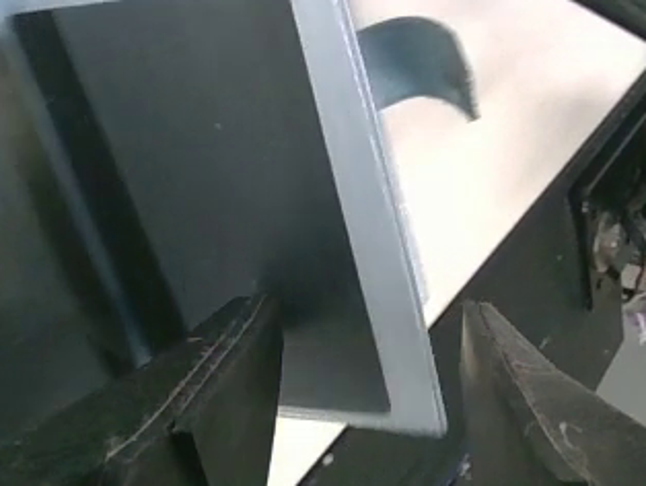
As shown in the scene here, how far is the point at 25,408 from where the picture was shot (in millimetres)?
151

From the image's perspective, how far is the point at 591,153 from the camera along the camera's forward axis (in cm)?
36.2

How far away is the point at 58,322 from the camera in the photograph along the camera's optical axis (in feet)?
0.500

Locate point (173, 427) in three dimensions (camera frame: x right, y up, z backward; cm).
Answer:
(-1.6, -1.9, -8.7)

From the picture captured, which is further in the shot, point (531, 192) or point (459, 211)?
point (531, 192)

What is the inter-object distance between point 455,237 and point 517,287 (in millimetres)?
59

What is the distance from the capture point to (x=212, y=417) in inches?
3.83

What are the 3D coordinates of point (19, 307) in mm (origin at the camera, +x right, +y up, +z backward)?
(-53, -11, -146)

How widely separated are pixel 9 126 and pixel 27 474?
0.083 m

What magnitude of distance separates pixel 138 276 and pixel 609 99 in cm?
28.0

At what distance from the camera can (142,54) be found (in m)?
0.135

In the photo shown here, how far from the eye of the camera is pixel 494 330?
0.390ft

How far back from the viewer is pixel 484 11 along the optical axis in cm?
26.8

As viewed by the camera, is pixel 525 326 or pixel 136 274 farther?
pixel 525 326

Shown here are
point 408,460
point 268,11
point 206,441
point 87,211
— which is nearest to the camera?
point 206,441

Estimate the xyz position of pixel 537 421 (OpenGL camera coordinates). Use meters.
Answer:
(0.023, -0.019, -0.086)

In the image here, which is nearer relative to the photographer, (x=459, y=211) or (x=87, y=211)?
(x=87, y=211)

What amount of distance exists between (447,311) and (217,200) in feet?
0.514

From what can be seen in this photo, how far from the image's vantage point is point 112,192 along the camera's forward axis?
153 millimetres

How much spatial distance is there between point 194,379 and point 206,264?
5.4 cm

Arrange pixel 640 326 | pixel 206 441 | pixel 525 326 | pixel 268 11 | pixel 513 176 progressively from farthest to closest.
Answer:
1. pixel 640 326
2. pixel 525 326
3. pixel 513 176
4. pixel 268 11
5. pixel 206 441

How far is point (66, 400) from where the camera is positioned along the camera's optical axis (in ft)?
0.516

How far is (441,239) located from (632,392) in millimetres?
261
